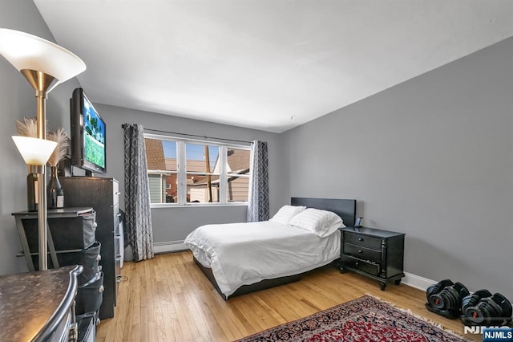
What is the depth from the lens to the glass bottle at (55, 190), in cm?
159.2
